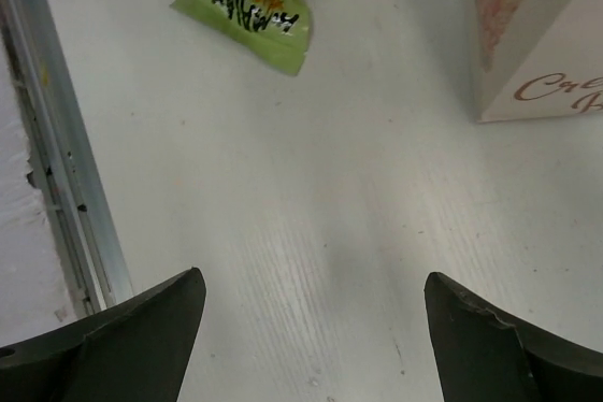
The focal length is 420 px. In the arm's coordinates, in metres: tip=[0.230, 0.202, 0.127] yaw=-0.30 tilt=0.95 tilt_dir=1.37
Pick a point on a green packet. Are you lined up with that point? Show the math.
Green packet: pixel (270, 23)
Where the gripper would land if lowered vertically: (344, 271)
Error right in the image ≈ -0.045 m
Error up in the image ≈ 0.152 m
Image right, in the arm's axes = (cos(yaw), sin(yaw)) = (cos(-0.30), sin(-0.30)) = (0.955, -0.296)
Image up, in the arm's axes = (-sin(yaw), cos(yaw)) = (0.296, 0.955)
Move = error right × image right + error up × image up = -0.045 × (0.955, -0.296) + 0.152 × (0.296, 0.955) = (0.002, 0.158) m
Target = tip + move = (0.230, 0.202) + (0.002, 0.158) = (0.232, 0.360) m
Distance to move = √(0.002² + 0.158²) = 0.158 m
Lined up (within 0.02 m)? 0.158 ≥ 0.02, so no
